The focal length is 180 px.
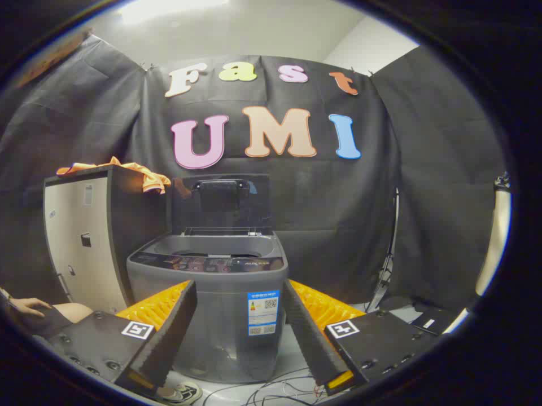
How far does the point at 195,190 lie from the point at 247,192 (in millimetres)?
180

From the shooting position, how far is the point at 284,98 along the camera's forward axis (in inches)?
31.98

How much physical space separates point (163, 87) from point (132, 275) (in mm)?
1150

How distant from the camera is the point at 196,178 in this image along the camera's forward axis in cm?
58.8

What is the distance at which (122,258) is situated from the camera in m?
0.302

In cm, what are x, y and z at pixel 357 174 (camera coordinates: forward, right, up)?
(84.5, 43.6, 16.4)

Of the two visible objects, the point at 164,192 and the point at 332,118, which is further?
the point at 332,118

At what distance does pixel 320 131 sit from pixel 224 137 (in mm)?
458

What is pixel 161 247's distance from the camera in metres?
0.443

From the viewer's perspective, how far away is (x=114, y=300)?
279 millimetres

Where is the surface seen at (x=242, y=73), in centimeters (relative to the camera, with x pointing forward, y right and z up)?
(80.1, -12.4, 85.8)

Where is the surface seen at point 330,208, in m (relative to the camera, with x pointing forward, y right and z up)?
(0.835, 0.279, -0.029)

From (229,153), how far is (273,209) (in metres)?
0.350

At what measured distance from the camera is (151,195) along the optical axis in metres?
0.481

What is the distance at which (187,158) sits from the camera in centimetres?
79.6

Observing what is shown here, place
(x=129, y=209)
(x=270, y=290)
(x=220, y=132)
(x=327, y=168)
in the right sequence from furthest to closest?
1. (x=327, y=168)
2. (x=220, y=132)
3. (x=129, y=209)
4. (x=270, y=290)

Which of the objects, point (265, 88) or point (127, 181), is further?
point (265, 88)

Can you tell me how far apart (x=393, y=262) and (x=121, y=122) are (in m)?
1.777

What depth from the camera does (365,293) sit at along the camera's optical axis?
90.2 cm

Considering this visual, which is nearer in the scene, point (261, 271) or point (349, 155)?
point (261, 271)

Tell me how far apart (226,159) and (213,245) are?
1.498 feet

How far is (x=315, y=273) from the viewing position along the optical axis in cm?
84.2

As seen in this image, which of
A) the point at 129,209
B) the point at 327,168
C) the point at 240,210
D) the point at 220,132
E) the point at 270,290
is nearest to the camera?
the point at 270,290
